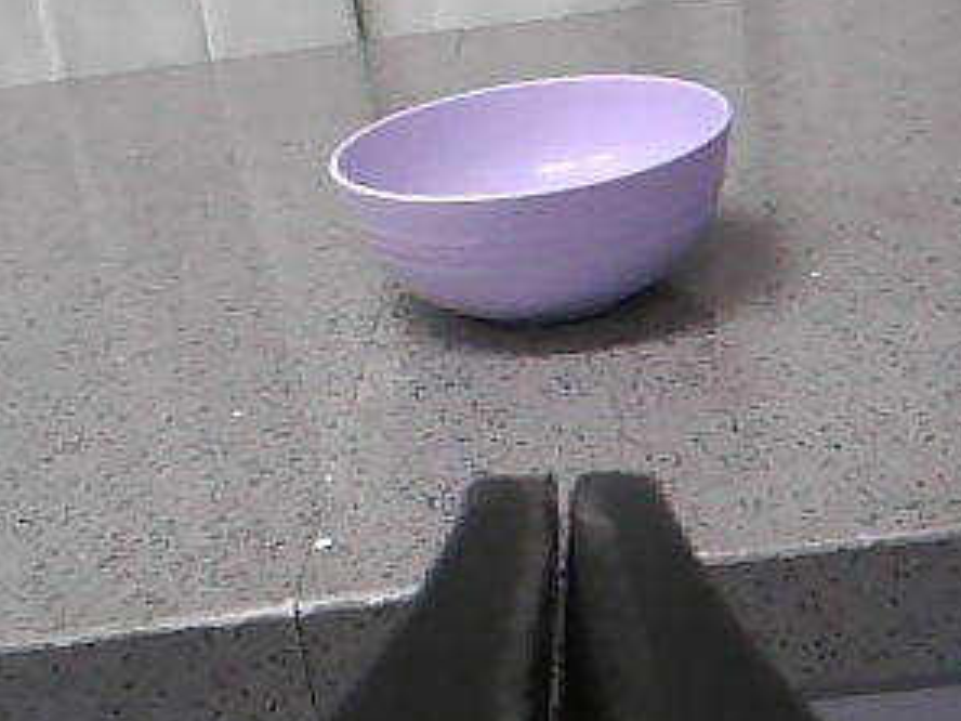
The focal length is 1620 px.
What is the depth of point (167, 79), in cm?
96.2
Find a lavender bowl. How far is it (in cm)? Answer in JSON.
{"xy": [527, 196], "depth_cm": 47.0}
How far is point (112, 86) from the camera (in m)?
0.96
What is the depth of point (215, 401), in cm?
50.3
